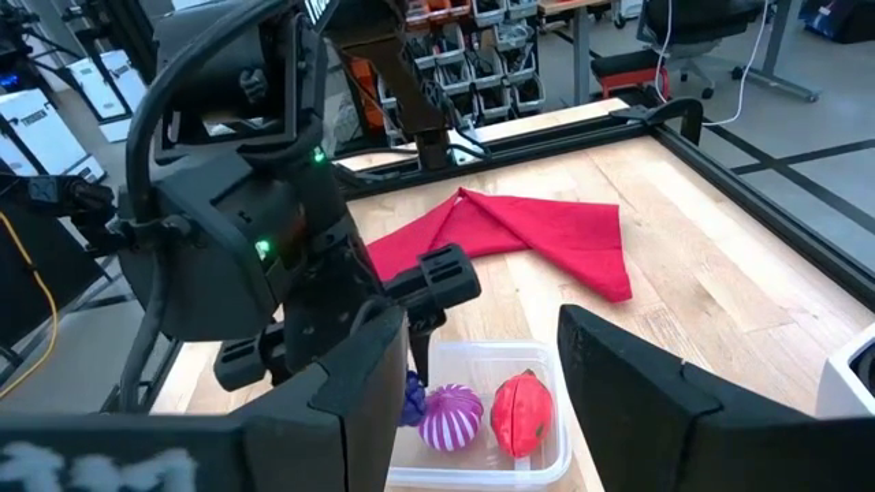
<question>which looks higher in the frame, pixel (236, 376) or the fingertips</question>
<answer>the fingertips</answer>
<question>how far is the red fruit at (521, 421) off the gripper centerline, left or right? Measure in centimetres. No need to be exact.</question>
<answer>right by 5 centimetres</answer>
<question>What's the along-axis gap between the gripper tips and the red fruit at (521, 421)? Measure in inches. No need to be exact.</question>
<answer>7 inches</answer>
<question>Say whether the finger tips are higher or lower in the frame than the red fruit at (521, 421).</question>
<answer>higher</answer>
